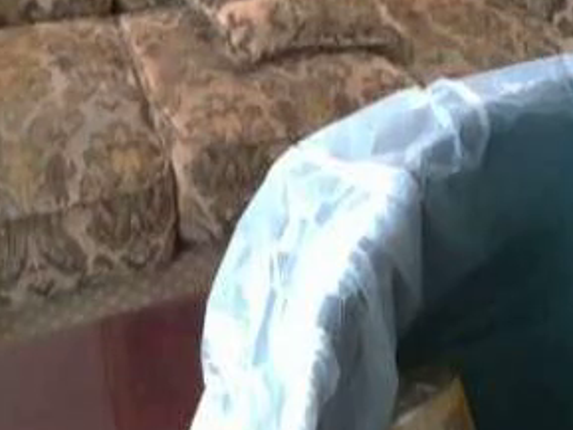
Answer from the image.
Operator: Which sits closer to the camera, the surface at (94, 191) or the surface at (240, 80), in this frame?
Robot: surface at (94, 191)
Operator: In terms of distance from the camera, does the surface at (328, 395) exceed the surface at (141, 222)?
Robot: no
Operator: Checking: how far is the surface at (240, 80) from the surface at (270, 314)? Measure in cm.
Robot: 112.5
